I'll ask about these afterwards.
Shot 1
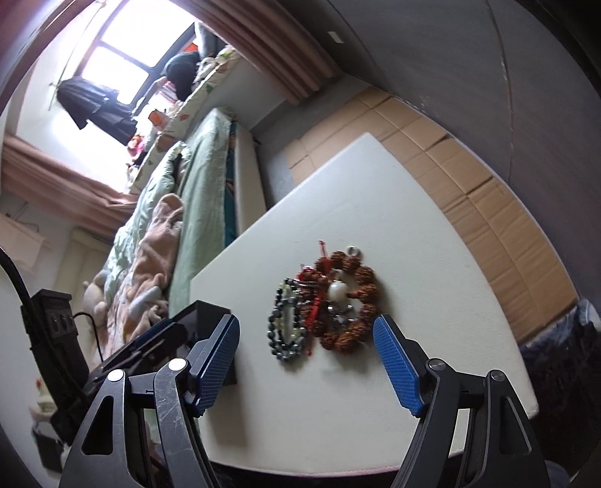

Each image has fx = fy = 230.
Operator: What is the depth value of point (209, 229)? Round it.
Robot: 60 centimetres.
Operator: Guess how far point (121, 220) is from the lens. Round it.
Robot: 169 centimetres.
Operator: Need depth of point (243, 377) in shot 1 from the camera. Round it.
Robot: 26 centimetres.
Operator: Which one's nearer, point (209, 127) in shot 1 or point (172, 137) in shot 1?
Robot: Point (209, 127) in shot 1.
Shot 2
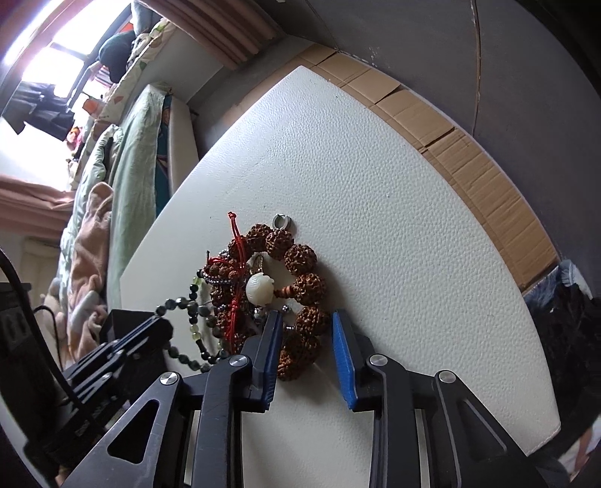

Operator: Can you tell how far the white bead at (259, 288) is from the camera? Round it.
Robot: 12 centimetres.
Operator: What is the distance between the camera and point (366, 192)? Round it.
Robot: 12 centimetres.
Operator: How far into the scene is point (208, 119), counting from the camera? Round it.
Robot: 113 centimetres.
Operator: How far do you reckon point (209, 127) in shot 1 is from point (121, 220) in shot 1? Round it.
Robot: 145 centimetres.
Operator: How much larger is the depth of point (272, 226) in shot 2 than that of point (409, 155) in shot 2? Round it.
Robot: 4 centimetres.
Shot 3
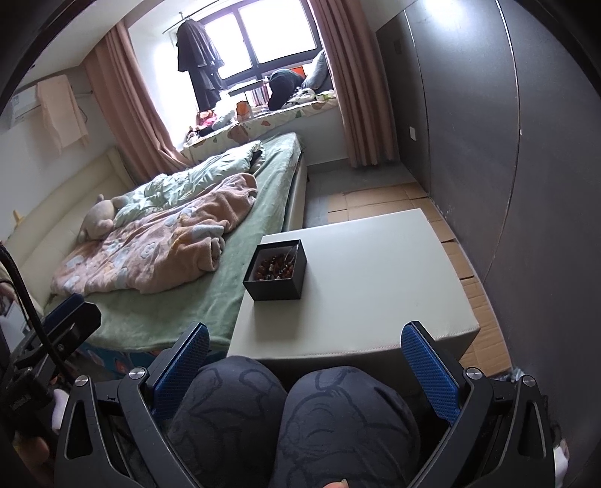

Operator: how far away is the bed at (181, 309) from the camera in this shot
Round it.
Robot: 51 centimetres.
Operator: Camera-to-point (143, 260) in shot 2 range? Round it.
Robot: 27 centimetres.
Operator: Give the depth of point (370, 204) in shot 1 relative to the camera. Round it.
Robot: 23 centimetres.
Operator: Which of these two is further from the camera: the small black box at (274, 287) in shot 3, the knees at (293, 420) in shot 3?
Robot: The small black box.
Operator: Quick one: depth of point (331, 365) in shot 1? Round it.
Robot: 20 centimetres.
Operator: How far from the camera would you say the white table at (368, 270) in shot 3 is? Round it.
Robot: 44 centimetres.
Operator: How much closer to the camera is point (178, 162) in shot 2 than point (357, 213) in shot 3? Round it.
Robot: 65 centimetres.
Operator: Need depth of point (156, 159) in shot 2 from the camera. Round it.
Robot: 63 centimetres.
